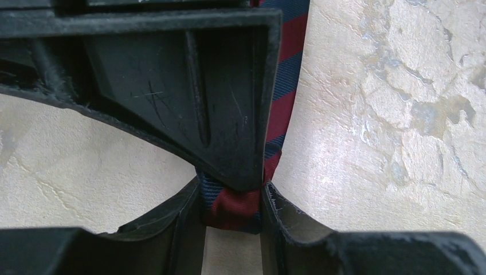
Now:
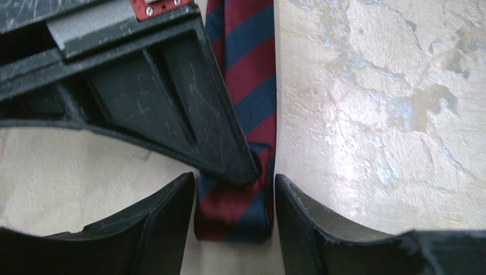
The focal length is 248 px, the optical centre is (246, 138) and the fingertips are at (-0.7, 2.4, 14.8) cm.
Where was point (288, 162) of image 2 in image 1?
[312, 145]
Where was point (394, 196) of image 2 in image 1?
[403, 193]
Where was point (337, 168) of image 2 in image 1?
[357, 159]
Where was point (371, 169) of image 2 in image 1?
[387, 165]
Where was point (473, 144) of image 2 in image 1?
[481, 157]
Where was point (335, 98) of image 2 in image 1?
[365, 92]
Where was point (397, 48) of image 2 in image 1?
[430, 54]
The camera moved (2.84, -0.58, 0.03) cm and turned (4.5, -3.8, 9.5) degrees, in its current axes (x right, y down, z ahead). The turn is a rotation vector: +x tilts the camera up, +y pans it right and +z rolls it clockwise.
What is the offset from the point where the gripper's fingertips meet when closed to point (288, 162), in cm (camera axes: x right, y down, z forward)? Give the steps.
Same point in image 1: (312, 145)
Lens distortion: small
With the camera's turn undone = (312, 145) rotated by (-4.5, 3.8, -9.5) degrees = (332, 152)
Parallax in x = 332 - 288 = 44 px
Pixels from centre = 332 - 246 = 86 px
Depth = (focal length × move right - pixels from centre × move ahead) / parallax = (248 × 2.84 - 86 × 0.03) / 44 = (704.32 - 2.58) / 44 = 701.74 / 44 = 15.9 cm
Right of the camera = (x - centre x) × depth / focal length = (288 - 246) × 15.9 / 248 = 2.7 cm
Down from the camera = (y - centre y) × depth / focal length = (162 - 138) × 15.9 / 248 = 1.5 cm
Offset = (right, down, depth) - fingertips = (2.7, 1.5, 15.9) - (-0.7, 2.4, 14.8) = (3.4, -0.9, 1.1) cm
Is that point where the fingertips would close? maybe
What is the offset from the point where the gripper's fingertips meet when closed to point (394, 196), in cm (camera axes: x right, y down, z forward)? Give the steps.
Same point in image 1: (403, 193)
Lens distortion: small
With the camera's turn undone = (403, 193) rotated by (-4.5, 3.8, -9.5) degrees = (439, 187)
Parallax in x = 439 - 394 = 45 px
Pixels from centre = 439 - 246 = 193 px
Depth = (focal length × move right - pixels from centre × move ahead) / parallax = (248 × 2.84 - 193 × 0.03) / 45 = (704.32 - 5.79) / 45 = 698.53 / 45 = 15.5 cm
Right of the camera = (x - centre x) × depth / focal length = (394 - 246) × 15.5 / 248 = 9.2 cm
Down from the camera = (y - centre y) × depth / focal length = (196 - 138) × 15.5 / 248 = 3.6 cm
Offset = (right, down, depth) - fingertips = (9.2, 3.6, 15.5) - (-0.7, 2.4, 14.8) = (9.9, 1.2, 0.7) cm
Is that point where the fingertips would close? no
